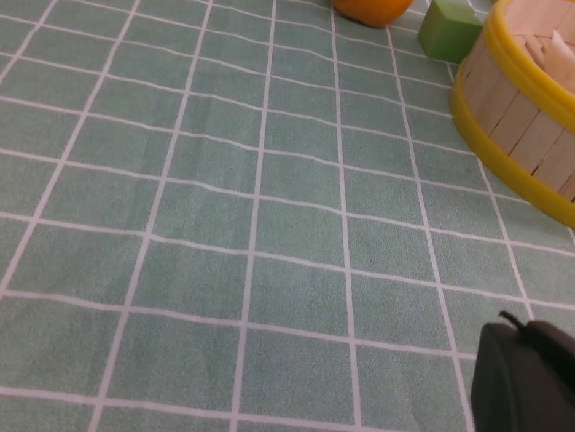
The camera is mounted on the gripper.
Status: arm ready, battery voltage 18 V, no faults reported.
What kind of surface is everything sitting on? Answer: Things are sitting on a green cloth with a grid of pale lines.
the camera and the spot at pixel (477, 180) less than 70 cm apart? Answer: yes
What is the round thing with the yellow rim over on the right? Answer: It looks like a toy steamer basket with pale slatted sides.
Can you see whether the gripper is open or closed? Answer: No, it isn't clear from this view.
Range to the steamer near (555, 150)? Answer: 31.8 cm
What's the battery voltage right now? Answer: 18 V
